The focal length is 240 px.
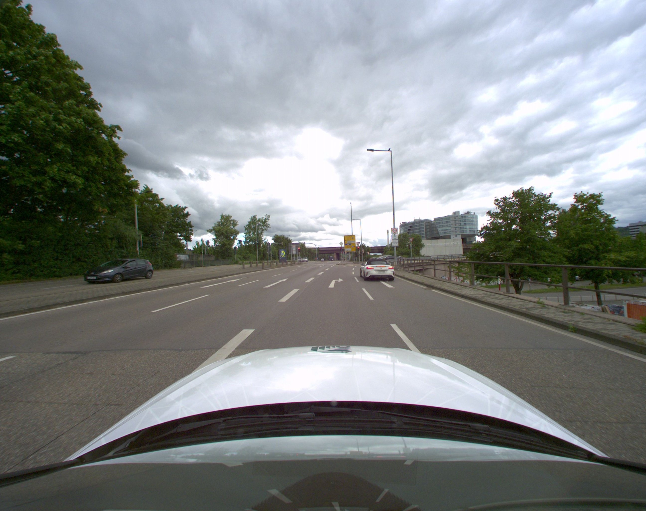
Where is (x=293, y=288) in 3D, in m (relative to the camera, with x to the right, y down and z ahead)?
(-1.61, 1.60, 11.53)

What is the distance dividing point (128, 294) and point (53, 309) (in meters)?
2.79

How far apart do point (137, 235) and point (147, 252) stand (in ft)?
8.08

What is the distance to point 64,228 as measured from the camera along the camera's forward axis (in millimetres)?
19454

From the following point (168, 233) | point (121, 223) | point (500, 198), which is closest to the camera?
point (121, 223)

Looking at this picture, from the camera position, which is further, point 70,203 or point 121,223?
point 121,223

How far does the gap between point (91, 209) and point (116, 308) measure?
18.5m

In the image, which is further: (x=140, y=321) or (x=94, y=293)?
(x=94, y=293)

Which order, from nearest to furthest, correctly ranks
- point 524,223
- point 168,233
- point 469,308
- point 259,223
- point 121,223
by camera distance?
point 469,308, point 121,223, point 524,223, point 168,233, point 259,223

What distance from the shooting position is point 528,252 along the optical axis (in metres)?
27.1

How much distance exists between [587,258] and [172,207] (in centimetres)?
4912

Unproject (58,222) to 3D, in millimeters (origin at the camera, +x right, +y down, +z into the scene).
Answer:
(-21972, -2504, 19712)

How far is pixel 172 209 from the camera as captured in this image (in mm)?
31095

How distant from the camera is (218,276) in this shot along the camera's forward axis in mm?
17461

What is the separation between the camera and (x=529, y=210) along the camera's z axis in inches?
934

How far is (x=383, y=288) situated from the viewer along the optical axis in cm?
1144

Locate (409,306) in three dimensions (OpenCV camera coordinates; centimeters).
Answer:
(245, 153, 719)

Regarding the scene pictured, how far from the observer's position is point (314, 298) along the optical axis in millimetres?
8605

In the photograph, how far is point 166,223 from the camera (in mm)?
27817

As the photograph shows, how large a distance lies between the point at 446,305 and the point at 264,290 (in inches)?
291

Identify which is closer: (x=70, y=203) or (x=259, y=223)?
(x=70, y=203)

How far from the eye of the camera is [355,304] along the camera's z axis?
24.6 ft

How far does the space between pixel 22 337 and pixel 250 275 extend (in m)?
15.3
